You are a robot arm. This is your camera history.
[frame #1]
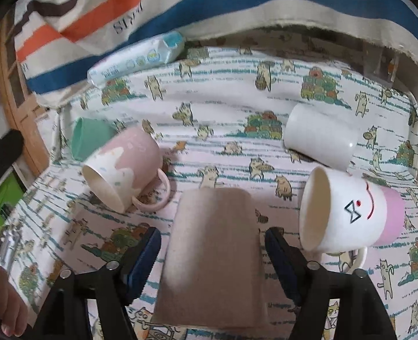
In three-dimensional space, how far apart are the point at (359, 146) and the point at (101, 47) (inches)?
25.9 in.
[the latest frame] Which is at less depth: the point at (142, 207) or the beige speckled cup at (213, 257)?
The beige speckled cup at (213, 257).
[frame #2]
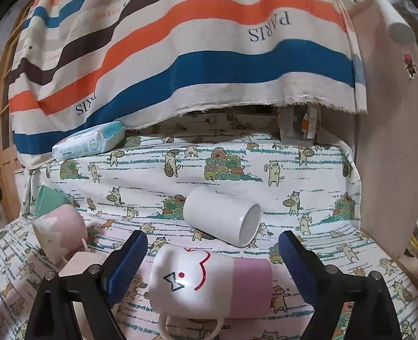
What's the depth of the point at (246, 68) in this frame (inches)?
12.2 in.
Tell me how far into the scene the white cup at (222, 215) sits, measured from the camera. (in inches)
10.4 in.
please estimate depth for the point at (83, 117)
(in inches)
17.4 in.
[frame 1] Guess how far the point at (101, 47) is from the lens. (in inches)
12.7 in.
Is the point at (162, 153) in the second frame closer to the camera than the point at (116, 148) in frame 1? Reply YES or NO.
NO.
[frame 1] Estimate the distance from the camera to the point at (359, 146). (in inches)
10.9 in.
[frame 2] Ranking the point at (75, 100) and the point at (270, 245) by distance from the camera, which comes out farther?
The point at (75, 100).
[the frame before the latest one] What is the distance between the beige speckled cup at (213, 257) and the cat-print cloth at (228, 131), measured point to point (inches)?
11.1 in.
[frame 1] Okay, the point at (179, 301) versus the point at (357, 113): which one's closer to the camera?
The point at (179, 301).
